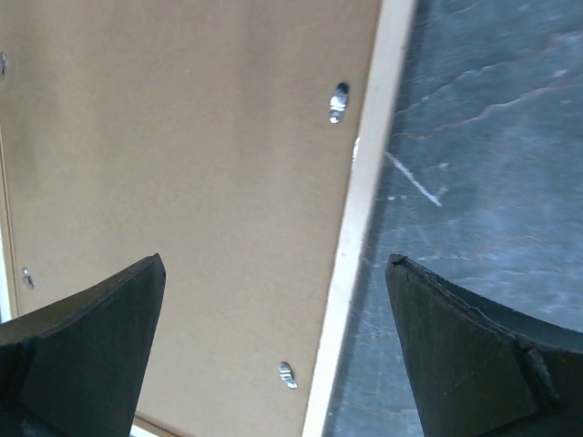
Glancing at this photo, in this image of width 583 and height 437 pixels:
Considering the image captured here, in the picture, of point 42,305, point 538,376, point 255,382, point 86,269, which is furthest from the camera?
point 42,305

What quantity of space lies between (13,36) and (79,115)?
88mm

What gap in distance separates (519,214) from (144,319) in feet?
0.663

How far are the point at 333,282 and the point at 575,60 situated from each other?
180 millimetres

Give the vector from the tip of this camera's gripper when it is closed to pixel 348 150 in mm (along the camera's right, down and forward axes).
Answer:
(42, -59, 95)

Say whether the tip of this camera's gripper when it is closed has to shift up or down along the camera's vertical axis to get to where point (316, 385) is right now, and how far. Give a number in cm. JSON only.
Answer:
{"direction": "down", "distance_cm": 10.9}

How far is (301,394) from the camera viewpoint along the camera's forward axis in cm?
30.5

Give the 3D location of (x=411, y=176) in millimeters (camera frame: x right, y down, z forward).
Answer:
(71, -25, 236)

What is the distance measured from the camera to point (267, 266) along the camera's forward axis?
28.6 cm

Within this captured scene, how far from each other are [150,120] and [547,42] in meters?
0.248

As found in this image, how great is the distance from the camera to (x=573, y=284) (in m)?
0.222

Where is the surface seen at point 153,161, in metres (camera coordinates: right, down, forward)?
(-0.105, -0.043, 0.297)

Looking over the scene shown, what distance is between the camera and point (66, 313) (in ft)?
0.288

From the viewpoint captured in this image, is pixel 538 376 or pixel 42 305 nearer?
pixel 538 376

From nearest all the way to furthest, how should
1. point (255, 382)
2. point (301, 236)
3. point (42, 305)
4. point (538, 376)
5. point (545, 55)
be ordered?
point (538, 376), point (545, 55), point (301, 236), point (255, 382), point (42, 305)

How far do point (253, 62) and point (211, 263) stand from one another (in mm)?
149

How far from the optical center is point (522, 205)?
0.220 meters

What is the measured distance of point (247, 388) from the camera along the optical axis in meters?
0.322

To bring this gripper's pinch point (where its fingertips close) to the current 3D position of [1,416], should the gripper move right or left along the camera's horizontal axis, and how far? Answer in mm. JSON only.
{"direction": "left", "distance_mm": 40}

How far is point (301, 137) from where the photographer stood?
253mm

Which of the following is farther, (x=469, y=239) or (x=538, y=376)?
(x=469, y=239)

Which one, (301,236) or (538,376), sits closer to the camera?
(538,376)

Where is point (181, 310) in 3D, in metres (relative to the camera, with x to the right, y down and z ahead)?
(-0.092, 0.077, 0.325)

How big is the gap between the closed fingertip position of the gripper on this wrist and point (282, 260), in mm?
131

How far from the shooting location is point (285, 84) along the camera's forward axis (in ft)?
0.811

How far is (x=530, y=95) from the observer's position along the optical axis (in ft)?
0.675

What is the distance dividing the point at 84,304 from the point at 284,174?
0.598 ft
